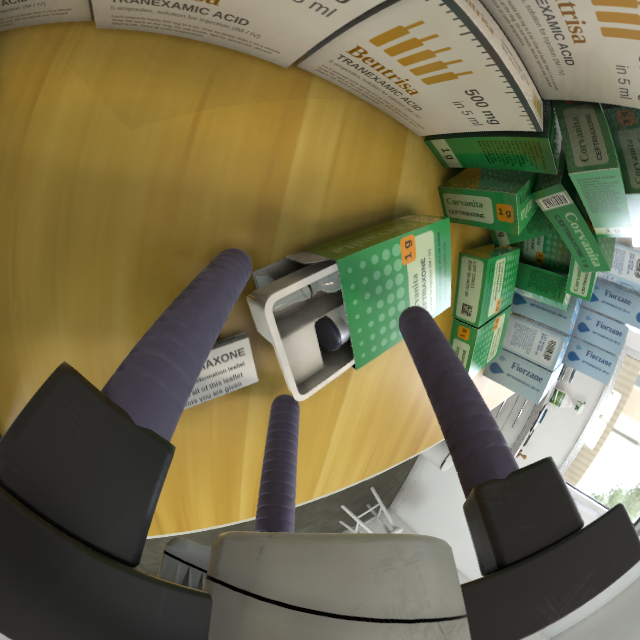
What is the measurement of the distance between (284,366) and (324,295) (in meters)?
0.053

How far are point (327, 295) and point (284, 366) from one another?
0.053 meters

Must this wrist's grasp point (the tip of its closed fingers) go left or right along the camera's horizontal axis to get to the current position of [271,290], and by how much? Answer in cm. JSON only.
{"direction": "left", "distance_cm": 1.8}

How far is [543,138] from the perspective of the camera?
0.098m

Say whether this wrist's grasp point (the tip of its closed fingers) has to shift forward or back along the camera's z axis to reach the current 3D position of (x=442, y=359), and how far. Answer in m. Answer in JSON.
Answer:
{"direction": "back", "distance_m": 0.048}

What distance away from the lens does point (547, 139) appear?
9.7 cm

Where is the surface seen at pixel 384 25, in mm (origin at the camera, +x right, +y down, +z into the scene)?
(25, -115, 64)

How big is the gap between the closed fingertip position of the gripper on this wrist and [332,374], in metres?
0.028

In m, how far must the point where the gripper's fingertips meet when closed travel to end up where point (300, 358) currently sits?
0.015

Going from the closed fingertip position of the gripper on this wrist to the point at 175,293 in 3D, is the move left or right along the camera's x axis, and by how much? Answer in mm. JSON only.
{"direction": "left", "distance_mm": 65}

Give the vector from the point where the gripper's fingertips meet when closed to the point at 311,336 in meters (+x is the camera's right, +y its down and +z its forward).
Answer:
(0.000, 0.002, 0.003)

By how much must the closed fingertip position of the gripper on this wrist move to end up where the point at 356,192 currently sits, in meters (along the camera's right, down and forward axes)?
(0.026, -0.082, 0.015)

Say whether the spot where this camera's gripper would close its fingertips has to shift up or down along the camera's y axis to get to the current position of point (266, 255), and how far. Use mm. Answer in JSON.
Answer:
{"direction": "up", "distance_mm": 39}

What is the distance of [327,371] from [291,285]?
0.195 ft

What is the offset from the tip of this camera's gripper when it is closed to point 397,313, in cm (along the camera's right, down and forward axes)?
(5.0, -1.0, 2.2)

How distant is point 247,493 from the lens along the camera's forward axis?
0.193 m

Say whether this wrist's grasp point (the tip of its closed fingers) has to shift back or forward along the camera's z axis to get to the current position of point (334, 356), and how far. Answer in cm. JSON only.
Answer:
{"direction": "forward", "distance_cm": 2.2}

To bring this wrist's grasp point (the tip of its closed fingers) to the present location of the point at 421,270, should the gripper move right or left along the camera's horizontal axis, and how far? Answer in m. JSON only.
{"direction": "right", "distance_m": 0.066}

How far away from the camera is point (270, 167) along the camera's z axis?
0.124m

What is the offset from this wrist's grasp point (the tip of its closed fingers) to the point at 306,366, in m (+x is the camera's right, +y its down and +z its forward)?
(-0.003, 0.019, 0.007)
